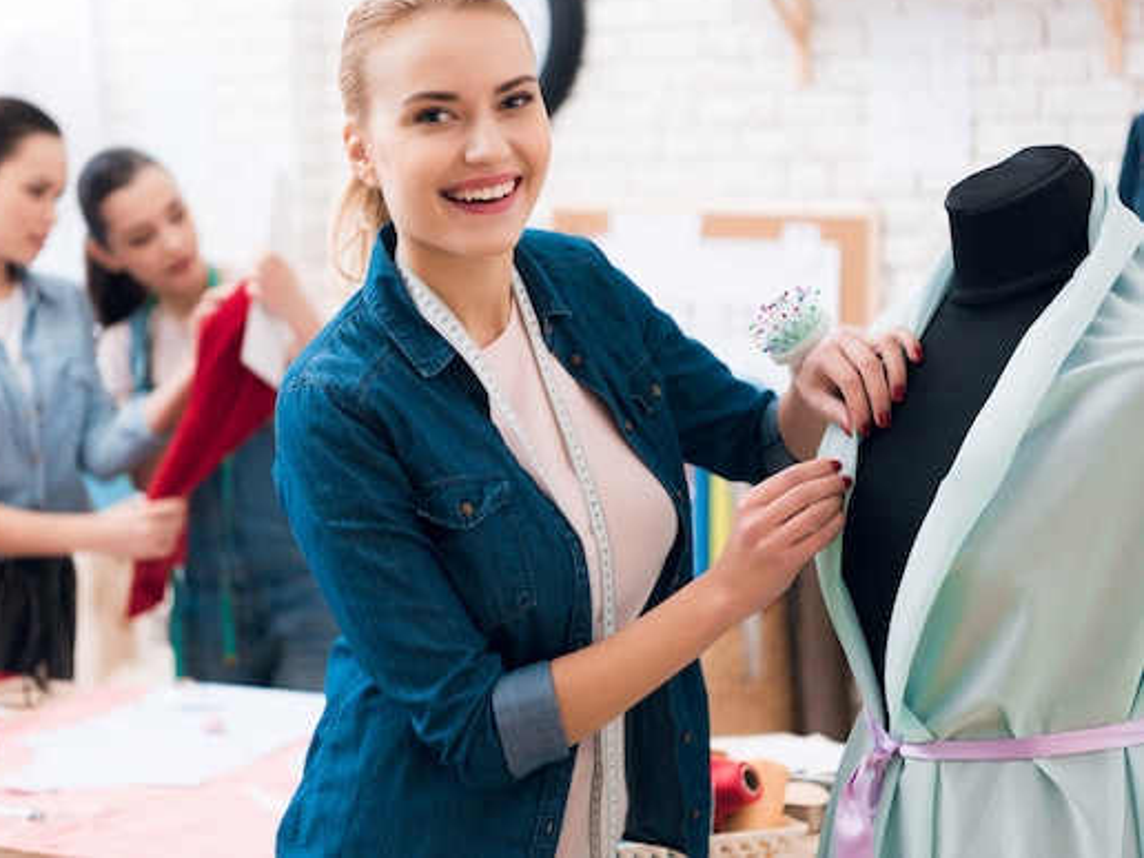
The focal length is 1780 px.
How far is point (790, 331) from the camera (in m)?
1.692
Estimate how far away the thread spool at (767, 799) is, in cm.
207.2
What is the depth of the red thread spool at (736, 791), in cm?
206.1
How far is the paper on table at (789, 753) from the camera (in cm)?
241.4
